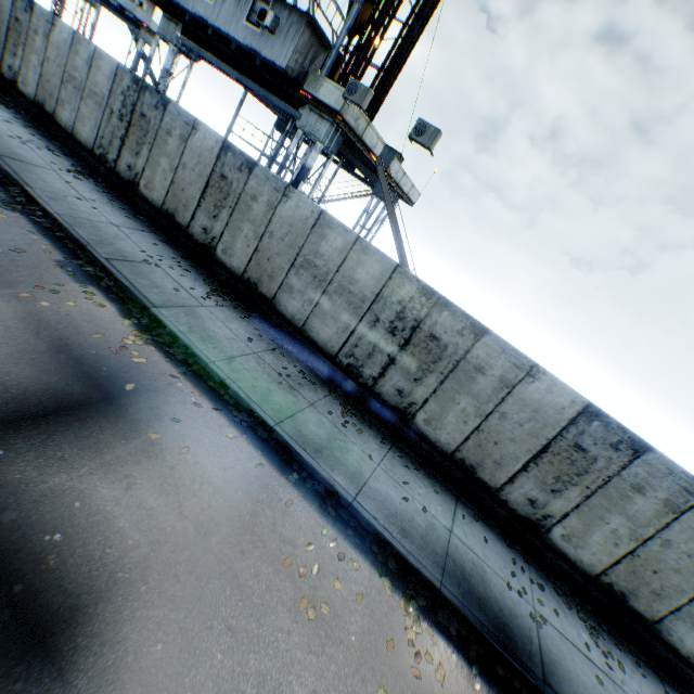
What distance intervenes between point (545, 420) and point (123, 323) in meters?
8.73

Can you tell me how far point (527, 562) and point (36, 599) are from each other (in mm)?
8246

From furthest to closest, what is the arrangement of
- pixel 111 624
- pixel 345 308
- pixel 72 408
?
pixel 345 308 → pixel 72 408 → pixel 111 624

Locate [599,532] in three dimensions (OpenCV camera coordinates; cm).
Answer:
(520, 384, 716)

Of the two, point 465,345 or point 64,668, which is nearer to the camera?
point 64,668

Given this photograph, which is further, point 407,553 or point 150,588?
point 407,553

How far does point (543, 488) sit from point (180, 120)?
1347 centimetres

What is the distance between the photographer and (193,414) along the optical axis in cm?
579

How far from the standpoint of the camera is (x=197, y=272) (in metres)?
10.0

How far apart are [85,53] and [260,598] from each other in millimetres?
16205

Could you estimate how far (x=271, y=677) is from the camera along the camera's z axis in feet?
11.6

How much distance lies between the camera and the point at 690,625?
6.74 m

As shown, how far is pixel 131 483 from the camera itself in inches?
169

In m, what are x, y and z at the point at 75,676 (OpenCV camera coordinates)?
(-2.20, 2.66, 2.81)

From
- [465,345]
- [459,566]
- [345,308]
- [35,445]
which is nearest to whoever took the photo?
[35,445]

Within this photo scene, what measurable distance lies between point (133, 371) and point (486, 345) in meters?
6.86

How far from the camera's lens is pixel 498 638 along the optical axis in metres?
5.32

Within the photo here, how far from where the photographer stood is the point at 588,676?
5742 mm

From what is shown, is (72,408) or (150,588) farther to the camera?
(72,408)

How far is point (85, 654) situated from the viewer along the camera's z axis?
9.62 ft

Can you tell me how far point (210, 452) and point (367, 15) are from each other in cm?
2221

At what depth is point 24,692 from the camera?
2604mm

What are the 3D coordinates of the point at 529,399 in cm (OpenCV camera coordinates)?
(388, 112, 737)
